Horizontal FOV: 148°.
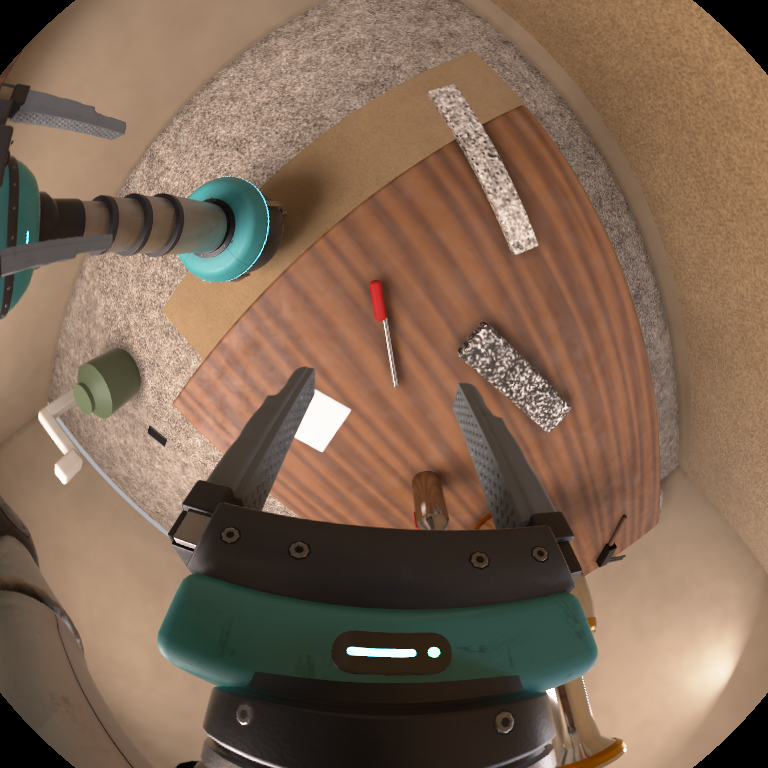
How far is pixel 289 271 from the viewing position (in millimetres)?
478

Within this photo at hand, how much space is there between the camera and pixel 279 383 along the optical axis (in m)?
0.567

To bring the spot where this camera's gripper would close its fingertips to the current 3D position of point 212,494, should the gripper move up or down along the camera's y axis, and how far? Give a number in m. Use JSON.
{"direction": "down", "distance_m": 0.027}

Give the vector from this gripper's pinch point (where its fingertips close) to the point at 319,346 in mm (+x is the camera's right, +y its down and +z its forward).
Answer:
(-120, -72, 368)

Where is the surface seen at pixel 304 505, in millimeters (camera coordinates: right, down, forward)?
(-207, 316, 710)

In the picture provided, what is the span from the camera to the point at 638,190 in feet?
2.717

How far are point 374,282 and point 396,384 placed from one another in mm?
191

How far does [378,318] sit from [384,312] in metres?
0.014

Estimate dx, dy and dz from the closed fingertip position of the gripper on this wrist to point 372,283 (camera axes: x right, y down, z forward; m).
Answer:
(-0.020, -0.169, 0.304)

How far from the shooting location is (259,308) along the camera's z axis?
1.654ft

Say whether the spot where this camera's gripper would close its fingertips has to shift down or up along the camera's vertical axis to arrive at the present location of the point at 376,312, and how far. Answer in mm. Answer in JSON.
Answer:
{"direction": "up", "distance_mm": 123}

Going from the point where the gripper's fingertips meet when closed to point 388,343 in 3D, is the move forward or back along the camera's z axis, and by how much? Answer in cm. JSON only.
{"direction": "forward", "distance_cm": 35.2}

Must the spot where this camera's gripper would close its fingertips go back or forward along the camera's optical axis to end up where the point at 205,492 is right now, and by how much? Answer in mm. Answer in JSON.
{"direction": "back", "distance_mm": 100}

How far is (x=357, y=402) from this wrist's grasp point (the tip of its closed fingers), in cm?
42.1

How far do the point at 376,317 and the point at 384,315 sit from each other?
0.014m

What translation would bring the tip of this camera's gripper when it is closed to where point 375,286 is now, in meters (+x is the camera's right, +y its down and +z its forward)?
(-0.015, -0.164, 0.304)

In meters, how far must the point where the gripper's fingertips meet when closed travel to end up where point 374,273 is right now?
0.369

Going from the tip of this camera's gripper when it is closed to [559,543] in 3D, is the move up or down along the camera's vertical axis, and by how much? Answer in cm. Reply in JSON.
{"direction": "down", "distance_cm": 4.3}

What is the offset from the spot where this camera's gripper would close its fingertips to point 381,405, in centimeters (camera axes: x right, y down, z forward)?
(-0.6, 4.0, 41.9)

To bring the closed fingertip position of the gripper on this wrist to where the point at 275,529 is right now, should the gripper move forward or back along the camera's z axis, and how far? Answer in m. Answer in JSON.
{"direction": "back", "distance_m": 0.114}
